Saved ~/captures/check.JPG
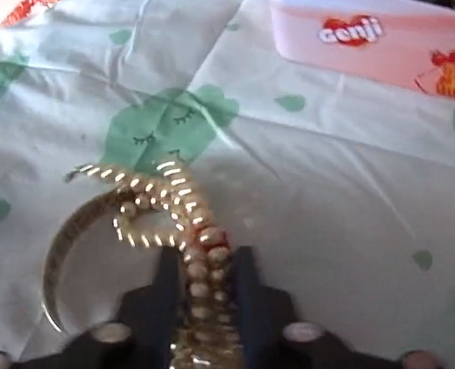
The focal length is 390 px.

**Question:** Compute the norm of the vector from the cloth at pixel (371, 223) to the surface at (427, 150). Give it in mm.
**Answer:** 43 millimeters

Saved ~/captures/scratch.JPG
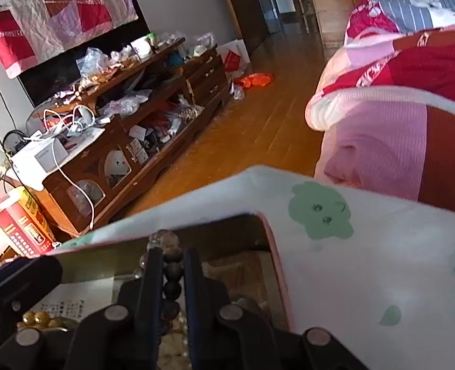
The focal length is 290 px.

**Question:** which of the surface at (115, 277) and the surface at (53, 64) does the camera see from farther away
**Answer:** the surface at (53, 64)

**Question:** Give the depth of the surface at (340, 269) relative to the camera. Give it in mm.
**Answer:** 161 millimeters

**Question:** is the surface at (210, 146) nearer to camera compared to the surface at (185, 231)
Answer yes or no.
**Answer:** no

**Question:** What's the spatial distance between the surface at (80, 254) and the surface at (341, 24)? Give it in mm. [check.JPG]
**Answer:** 143 millimeters

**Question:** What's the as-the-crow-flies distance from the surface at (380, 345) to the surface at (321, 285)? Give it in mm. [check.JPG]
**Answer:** 29 millimeters

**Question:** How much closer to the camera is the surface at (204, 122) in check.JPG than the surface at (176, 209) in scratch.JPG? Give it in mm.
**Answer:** 72 millimeters

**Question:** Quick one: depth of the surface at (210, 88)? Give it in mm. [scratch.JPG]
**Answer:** 1743 millimeters

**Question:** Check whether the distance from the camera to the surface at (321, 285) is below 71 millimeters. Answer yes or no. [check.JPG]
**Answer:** no

